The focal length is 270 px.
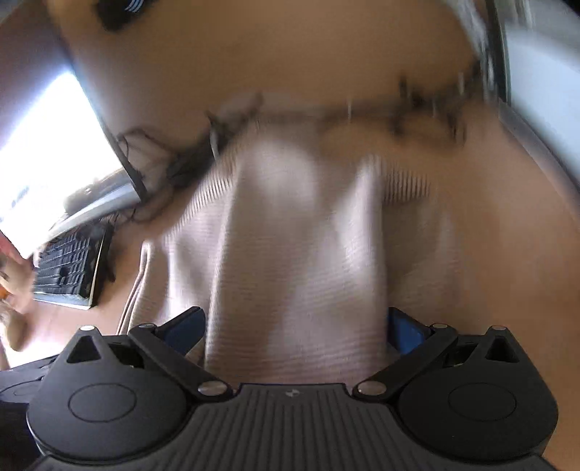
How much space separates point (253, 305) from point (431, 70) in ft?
1.109

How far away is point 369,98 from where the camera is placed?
0.308m

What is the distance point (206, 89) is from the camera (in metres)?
0.326

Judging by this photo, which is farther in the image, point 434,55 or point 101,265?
point 101,265

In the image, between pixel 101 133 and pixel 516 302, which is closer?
pixel 516 302

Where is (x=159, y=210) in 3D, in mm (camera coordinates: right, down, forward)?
(-225, -56, 407)

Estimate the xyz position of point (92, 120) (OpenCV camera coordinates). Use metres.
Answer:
(-0.177, -0.108, 0.169)

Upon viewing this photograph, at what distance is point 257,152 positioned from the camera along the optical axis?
0.241 metres

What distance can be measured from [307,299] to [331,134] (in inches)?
9.80

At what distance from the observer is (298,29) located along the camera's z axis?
0.249m

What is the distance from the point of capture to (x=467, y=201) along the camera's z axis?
198mm

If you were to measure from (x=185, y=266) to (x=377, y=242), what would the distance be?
0.170m

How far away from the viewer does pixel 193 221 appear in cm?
25.5

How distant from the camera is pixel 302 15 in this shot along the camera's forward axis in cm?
23.3

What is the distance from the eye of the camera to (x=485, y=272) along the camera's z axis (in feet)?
0.511

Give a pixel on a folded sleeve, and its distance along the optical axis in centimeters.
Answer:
(301,283), 17.1 centimeters

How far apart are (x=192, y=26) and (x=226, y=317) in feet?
1.171

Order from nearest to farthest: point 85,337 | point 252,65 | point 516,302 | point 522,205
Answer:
point 85,337
point 516,302
point 522,205
point 252,65
